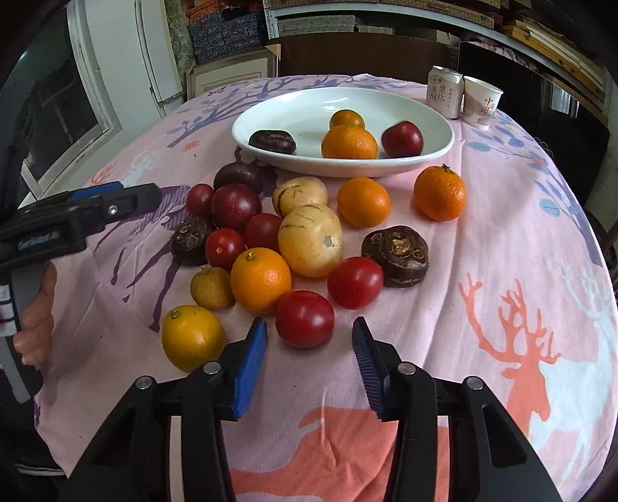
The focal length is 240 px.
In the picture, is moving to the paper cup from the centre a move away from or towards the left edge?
away from
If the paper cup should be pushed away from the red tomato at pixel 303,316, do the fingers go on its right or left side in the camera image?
left
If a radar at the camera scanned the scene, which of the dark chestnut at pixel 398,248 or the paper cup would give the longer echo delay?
the paper cup
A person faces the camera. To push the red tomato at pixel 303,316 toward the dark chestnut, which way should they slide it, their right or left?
left
